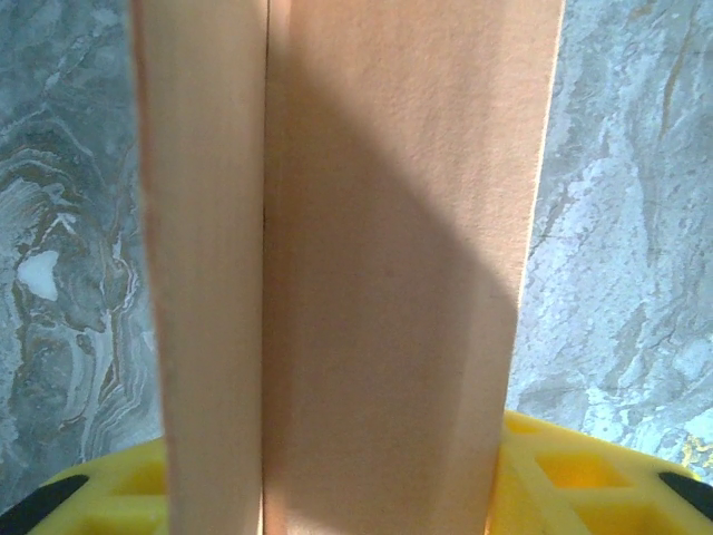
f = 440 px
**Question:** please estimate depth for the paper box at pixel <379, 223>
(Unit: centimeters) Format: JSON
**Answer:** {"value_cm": 6.7}

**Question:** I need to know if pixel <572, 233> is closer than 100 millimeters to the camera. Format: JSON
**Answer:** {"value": false}

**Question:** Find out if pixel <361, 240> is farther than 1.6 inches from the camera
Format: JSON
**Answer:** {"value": true}

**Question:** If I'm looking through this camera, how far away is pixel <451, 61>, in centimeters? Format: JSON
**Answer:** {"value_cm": 6.2}

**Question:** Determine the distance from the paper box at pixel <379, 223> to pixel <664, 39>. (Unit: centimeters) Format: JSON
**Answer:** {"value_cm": 14.4}

